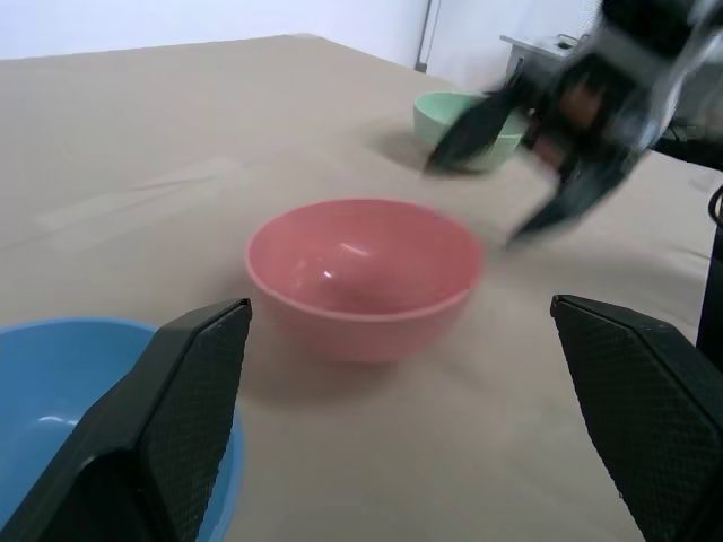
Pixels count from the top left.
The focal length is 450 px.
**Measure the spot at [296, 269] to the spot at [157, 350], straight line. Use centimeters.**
22.4 cm

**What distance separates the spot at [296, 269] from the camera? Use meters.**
0.295 m

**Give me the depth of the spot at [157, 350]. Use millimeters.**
71 mm

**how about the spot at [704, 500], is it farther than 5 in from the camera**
No

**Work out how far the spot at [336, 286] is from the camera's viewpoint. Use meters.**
0.299 m

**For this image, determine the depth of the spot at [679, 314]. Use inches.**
13.4 in

